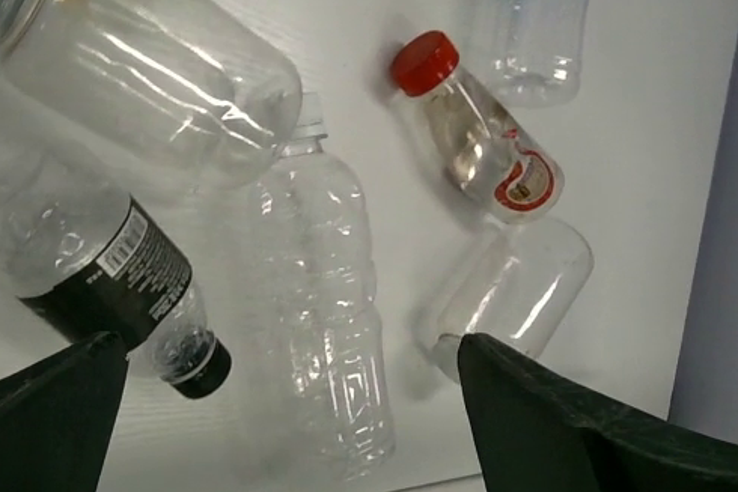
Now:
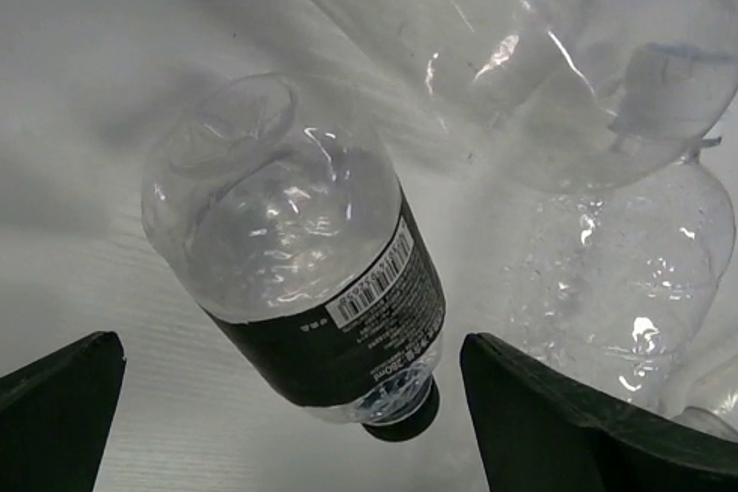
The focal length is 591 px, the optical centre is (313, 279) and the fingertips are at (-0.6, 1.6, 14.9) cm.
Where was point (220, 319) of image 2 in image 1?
[29, 297]
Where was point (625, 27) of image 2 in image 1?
[255, 90]
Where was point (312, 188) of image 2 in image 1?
[65, 205]
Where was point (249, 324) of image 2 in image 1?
[53, 289]
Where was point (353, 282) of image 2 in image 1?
[109, 243]
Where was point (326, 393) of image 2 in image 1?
[124, 336]
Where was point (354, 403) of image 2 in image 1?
[150, 344]
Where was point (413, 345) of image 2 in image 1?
[172, 289]
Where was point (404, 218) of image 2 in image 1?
[135, 208]
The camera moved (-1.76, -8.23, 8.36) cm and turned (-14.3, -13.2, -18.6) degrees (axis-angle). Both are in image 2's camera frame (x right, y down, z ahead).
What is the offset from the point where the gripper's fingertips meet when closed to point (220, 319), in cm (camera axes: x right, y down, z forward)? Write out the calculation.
Match in image 1: (29, 297)
Lens distortion: small
With the camera's turn undone = (29, 297) rotated by (14.3, 13.2, 18.6) degrees = (205, 86)
Shift in y = 86 - 319 = -233 px
Pixels from centre = 86 - 279 = -193 px
Depth = (focal length × move down - pixels from centre × move ahead) / shift = (591 × (-8.23) - (-193) × 8.36) / (-233) = (-4863.93 - (-1613.48)) / (-233) = -3250.45 / (-233) = 14.0 cm
Right of the camera = (x - centre x) × depth / focal length = (220 - 313) × 14.0 / 591 = -2.2 cm
Down from the camera = (y - centre y) × depth / focal length = (319 - 279) × 14.0 / 591 = 0.9 cm
Offset = (right, down, depth) - fingertips = (-2.2, 0.9, 14.0) - (-0.6, 1.6, 14.9) = (-1.6, -0.7, -0.9) cm
Between the fingers? maybe
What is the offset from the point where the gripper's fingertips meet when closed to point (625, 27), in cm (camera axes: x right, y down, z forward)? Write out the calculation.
Match in image 1: (255, 90)
Lens distortion: small
With the camera's turn undone = (255, 90) rotated by (14.3, 13.2, 18.6) degrees = (491, -80)
Shift in x = 491 - 625 = -134 px
Pixels from centre = 491 - 313 = 178 px
Depth = (focal length × move right - pixels from centre × move ahead) / shift = (591 × (-1.76) - 178 × 8.36) / (-134) = (-1040.16 - 1488.08) / (-134) = -2528.24 / (-134) = 18.9 cm
Right of the camera ≈ 10.1 cm
Down from the camera ≈ -8.2 cm
Offset = (right, down, depth) - fingertips = (10.1, -8.2, 18.9) - (-0.6, 1.6, 14.9) = (10.7, -9.8, 4.0) cm
Between the fingers? no
